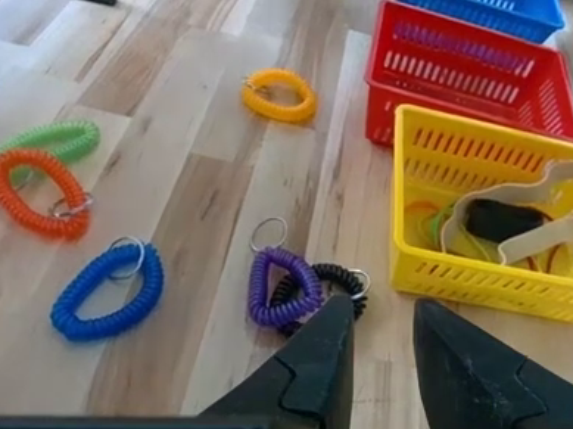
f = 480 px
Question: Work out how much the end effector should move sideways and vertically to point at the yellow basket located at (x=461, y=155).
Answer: Go 0.071 m right and 0.002 m up.

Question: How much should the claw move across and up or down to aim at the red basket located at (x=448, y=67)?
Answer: The move is 0.079 m right and 0.058 m up.

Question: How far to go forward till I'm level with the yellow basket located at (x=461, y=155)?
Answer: 0.222 m more.

